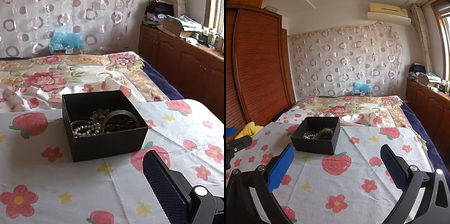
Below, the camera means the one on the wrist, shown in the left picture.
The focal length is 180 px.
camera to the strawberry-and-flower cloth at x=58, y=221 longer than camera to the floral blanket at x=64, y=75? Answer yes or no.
no
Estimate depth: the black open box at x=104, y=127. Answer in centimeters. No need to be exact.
34 cm
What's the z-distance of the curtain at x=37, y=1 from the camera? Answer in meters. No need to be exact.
1.59 m
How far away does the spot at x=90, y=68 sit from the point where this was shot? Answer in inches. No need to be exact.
51 in
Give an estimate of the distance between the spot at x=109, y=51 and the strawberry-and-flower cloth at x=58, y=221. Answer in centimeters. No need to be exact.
216 cm
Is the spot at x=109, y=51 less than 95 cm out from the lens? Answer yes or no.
no
